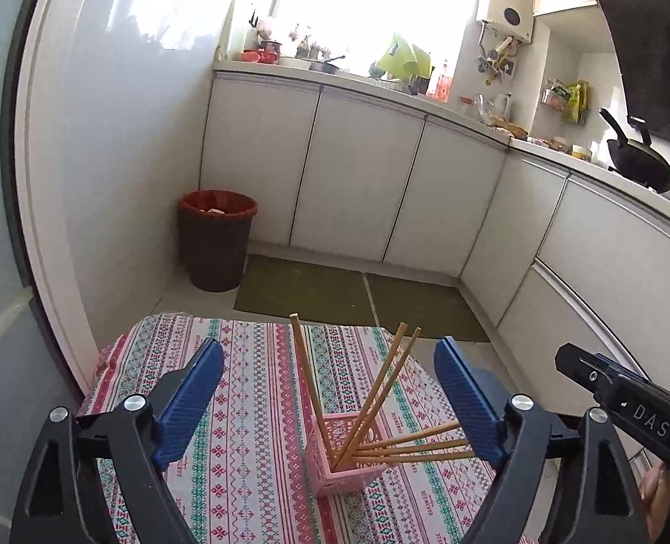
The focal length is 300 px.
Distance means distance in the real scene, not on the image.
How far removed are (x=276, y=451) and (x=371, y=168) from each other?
985mm

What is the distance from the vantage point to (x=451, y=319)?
3.857 feet

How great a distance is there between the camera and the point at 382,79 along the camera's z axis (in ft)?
4.409

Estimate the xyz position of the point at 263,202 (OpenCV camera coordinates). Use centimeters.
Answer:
(-27.4, -26.7, 111.7)

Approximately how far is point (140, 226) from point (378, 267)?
0.965 meters

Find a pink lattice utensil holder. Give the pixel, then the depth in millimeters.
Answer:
(342, 473), 243 millimeters

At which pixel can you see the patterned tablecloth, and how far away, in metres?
(253,432), 0.353 metres

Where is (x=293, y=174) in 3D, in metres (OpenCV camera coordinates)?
(-0.153, -0.361, 1.066)

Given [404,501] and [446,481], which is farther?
[446,481]

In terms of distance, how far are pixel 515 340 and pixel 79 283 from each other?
124.9 cm

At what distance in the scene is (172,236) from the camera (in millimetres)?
895

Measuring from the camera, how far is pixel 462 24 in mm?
1142

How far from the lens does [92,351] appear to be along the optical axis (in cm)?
33.9

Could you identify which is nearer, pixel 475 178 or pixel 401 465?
pixel 401 465

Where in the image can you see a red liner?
[195,200]

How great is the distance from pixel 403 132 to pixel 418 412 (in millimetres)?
939

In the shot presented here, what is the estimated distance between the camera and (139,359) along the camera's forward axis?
1.276 feet

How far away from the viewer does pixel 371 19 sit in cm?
121.2

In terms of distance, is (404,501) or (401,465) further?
(401,465)

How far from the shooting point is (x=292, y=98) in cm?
91.8
